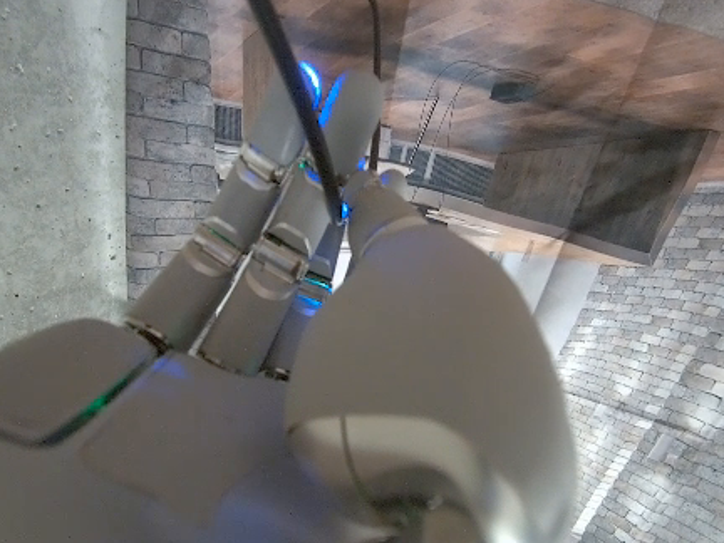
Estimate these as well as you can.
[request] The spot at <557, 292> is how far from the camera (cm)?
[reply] 42.3 cm
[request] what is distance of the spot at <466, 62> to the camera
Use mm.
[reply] 384 mm
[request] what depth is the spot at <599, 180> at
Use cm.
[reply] 38.8 cm
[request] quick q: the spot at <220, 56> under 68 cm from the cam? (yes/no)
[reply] Yes
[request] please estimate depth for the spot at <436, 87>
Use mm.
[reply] 394 mm
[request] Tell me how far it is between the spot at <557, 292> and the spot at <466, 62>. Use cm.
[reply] 24.6 cm
